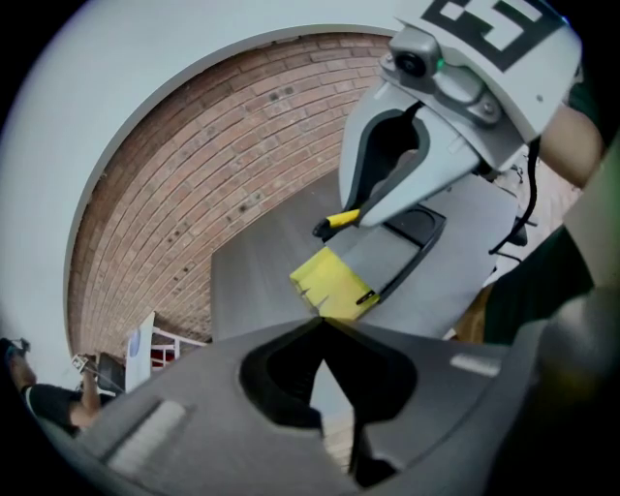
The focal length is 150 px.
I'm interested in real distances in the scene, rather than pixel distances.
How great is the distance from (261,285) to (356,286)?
311 mm

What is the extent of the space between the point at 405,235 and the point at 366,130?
28.2 centimetres

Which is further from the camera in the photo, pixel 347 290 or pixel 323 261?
pixel 323 261

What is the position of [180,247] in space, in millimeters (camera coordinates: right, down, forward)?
(-703, 9, 617)

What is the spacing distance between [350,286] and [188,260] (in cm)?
86.0

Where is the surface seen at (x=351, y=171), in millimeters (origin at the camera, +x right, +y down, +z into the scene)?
(31, -61, 111)

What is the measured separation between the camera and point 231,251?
0.660 meters

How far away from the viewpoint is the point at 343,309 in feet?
1.073

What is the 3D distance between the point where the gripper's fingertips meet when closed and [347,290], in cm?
26.1

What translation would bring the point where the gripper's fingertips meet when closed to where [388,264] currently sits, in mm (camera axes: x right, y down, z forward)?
(151, -13, 180)

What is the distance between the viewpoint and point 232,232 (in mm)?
717

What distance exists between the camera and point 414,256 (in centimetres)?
27.5

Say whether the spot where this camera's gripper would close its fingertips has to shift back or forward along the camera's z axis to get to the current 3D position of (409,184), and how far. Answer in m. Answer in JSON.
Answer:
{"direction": "back", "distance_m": 0.027}

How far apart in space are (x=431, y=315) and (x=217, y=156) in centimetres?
86.8

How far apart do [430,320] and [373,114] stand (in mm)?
363

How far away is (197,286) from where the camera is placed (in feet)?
2.600

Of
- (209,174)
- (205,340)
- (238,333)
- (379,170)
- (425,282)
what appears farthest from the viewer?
(205,340)

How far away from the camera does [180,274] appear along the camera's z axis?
0.692 meters

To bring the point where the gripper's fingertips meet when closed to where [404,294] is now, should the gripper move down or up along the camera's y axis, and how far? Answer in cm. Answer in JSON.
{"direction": "down", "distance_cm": 6.0}

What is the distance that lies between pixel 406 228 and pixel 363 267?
13.8 cm

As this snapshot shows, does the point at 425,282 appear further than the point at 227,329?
No

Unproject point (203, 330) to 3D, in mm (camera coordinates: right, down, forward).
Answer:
(-1033, 801, 1071)

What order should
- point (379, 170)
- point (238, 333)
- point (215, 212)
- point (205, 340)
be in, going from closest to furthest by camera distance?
point (379, 170), point (238, 333), point (215, 212), point (205, 340)

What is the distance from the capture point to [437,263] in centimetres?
30.0

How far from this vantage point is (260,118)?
471 millimetres

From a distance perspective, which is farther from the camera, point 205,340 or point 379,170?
point 205,340

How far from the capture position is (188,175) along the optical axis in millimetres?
471
